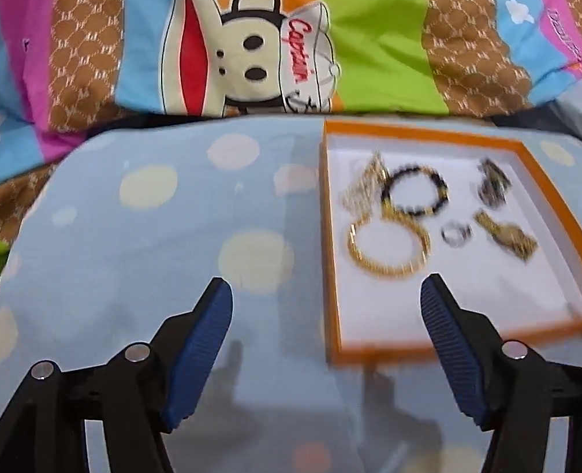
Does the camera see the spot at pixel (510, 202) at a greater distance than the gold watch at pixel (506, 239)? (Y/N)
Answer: Y.
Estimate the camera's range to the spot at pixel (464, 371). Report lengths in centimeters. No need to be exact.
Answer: 8
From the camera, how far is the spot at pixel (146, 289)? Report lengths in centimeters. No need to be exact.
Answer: 22
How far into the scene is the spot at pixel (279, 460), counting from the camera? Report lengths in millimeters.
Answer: 154
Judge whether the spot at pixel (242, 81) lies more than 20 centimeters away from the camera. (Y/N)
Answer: Y.
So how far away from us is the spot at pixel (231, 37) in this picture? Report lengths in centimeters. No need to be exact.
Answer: 33
